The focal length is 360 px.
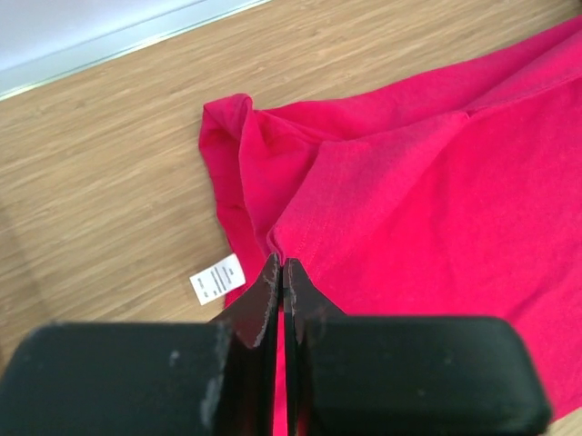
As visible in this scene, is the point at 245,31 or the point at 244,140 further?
the point at 245,31

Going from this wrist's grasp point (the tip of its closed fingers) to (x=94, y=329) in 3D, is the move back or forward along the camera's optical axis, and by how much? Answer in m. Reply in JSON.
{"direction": "back", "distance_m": 0.116}

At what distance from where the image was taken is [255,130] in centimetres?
29.9

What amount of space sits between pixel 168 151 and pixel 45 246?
12.7 centimetres

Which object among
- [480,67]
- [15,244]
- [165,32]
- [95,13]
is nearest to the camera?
[15,244]

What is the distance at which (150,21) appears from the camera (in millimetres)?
336

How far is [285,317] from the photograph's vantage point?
8.6cm

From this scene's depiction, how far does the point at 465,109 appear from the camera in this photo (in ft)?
1.123

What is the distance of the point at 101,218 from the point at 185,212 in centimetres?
6.9

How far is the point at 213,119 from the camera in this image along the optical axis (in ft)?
1.033

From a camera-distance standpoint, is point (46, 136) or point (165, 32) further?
point (165, 32)

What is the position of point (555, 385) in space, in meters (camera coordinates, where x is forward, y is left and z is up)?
(0.316, -0.235, -0.148)

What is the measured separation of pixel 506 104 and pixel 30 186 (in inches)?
17.64

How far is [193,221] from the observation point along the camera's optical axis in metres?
0.308

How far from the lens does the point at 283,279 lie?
116 millimetres

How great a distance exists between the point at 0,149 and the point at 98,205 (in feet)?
0.312

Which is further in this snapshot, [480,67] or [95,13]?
[480,67]

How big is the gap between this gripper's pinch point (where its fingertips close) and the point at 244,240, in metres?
0.146

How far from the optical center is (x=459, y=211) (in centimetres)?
33.8

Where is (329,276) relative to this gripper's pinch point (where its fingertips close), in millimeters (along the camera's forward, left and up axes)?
(160, -36, -31)

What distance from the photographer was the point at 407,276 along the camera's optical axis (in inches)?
12.50

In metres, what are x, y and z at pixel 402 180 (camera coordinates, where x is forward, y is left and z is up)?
(0.310, -0.096, 0.035)

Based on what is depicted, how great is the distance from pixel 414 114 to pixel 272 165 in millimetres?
151

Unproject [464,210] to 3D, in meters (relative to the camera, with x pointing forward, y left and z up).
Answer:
(0.338, -0.164, 0.009)

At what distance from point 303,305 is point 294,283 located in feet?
0.059

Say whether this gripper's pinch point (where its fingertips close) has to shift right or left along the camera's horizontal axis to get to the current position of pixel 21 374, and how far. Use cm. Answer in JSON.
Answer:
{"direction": "left", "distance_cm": 2.0}

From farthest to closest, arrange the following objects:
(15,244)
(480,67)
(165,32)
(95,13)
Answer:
(480,67) > (165,32) > (95,13) > (15,244)
